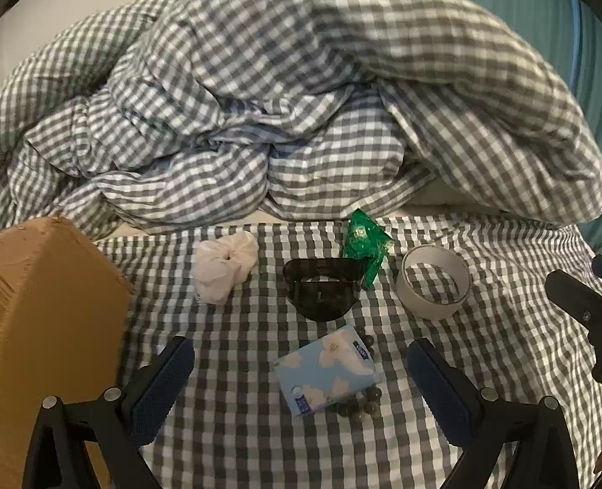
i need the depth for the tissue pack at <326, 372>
approx. 182 millimetres
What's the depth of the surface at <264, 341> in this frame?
approx. 228 millimetres
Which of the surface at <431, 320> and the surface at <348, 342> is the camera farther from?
the surface at <431, 320>
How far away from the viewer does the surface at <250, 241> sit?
approx. 290 millimetres
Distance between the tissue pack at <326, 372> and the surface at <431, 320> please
approx. 132 millimetres
